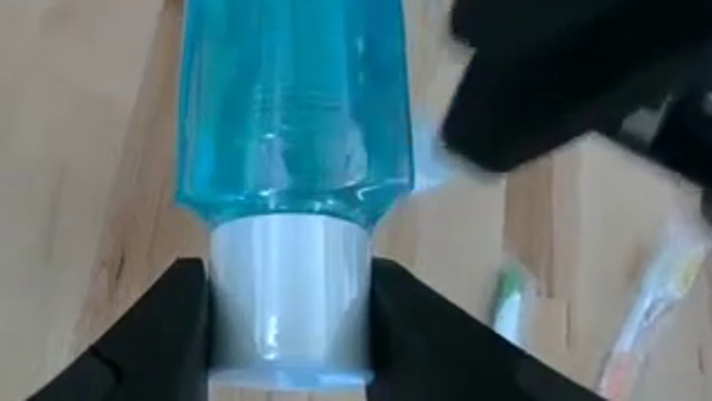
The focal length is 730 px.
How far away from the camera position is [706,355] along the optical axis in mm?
390

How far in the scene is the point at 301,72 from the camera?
10.0cm

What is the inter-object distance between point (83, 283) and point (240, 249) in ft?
0.569

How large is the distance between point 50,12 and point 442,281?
196 mm

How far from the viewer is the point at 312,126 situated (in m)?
0.098

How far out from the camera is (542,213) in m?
0.361

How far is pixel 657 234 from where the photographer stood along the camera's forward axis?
1.292 feet

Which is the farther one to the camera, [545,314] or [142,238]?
[545,314]

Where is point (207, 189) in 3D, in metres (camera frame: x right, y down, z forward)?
(-0.020, -0.002, 0.098)

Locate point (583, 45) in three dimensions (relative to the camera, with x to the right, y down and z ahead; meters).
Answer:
(0.036, -0.025, 0.125)

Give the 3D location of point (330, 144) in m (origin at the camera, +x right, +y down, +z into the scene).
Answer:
(-0.004, -0.007, 0.097)

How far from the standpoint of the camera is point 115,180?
0.261 metres

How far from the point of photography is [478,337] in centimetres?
8.3

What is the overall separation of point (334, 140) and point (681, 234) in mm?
346

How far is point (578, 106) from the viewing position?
0.119 metres

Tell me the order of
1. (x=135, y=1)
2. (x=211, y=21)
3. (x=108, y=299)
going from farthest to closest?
(x=135, y=1), (x=108, y=299), (x=211, y=21)

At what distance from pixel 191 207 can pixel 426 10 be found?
0.910 ft

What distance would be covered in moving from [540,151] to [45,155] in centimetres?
19.2

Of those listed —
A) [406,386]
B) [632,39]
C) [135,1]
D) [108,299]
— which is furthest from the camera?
[135,1]

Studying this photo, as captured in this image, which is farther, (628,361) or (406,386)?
(628,361)

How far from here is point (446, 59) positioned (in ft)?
1.164

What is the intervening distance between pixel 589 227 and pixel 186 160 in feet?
0.994

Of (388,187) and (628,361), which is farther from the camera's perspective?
(628,361)
